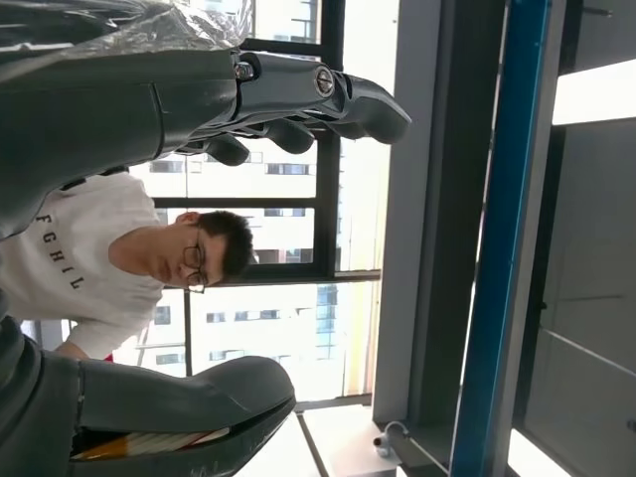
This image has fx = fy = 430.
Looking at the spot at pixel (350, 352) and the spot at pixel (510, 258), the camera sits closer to the spot at pixel (510, 258).
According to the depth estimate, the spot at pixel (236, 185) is 9.0 feet from the camera.
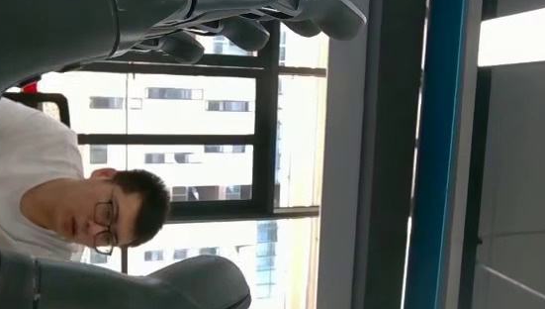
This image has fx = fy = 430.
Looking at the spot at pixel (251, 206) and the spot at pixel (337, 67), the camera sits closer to the spot at pixel (337, 67).
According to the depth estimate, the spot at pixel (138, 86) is 8.7 feet from the camera.
